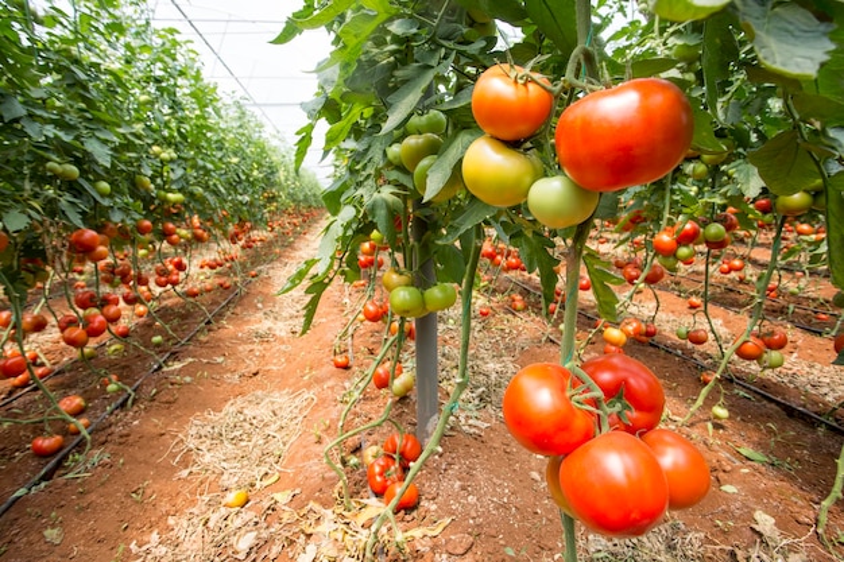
distance from the unripe green tomato at (561, 201) to the surface at (576, 147) is roughly 45 mm
From the viewpoint, the unripe green tomato at (561, 201) is farther than the surface at (779, 16) by approximately 100 mm.
The Euclidean distance from the ripe red tomato at (624, 135) to the green tomato at (499, 171) measures 107 mm.
Of the green tomato at (499, 171) and the ripe red tomato at (624, 135), the shallower in depth is the ripe red tomato.
Taking depth into account, the surface at (548, 391) and the surface at (612, 162) are 182 mm apart.
